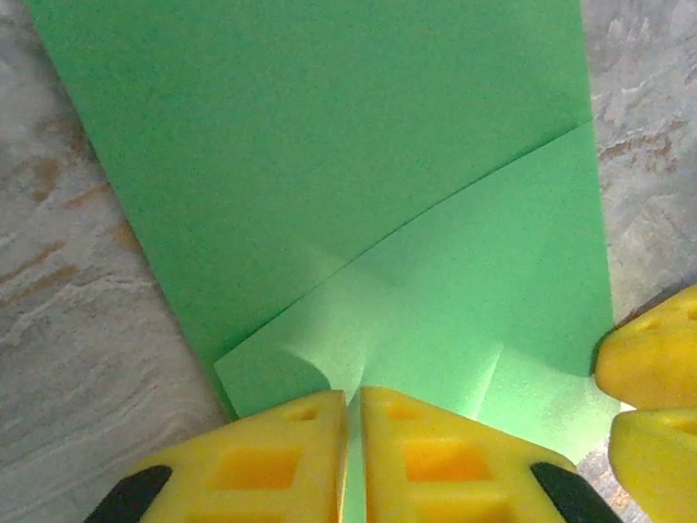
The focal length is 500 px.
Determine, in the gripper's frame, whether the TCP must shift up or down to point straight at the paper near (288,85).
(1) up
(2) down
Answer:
1
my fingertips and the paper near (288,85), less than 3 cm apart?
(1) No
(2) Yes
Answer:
1
